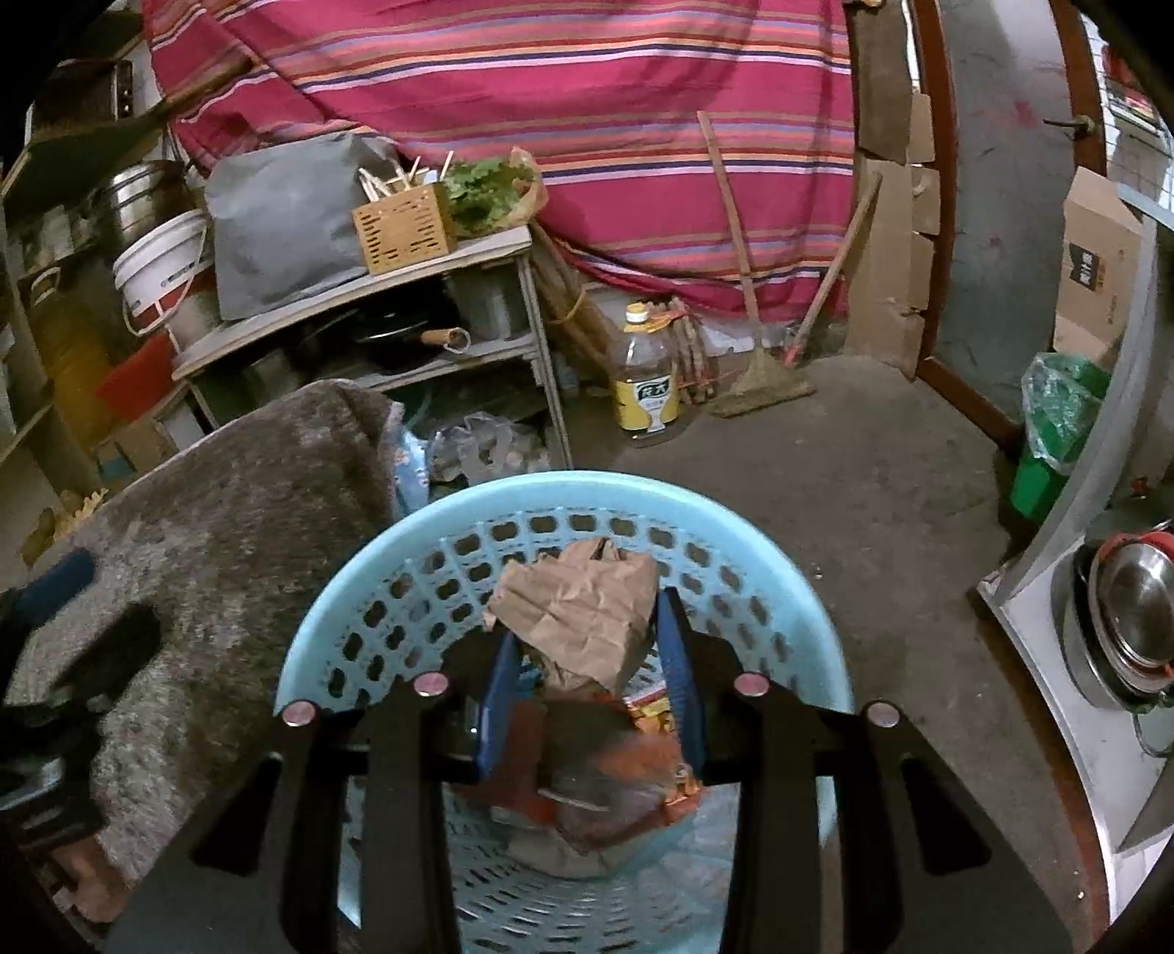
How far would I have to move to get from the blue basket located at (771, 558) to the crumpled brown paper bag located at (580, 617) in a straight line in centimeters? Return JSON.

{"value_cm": 11.9}

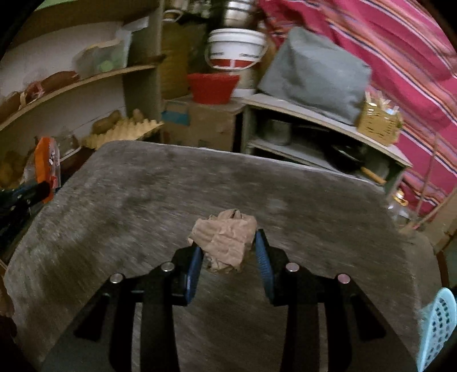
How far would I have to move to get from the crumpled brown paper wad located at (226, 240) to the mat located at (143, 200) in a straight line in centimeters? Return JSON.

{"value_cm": 20.3}

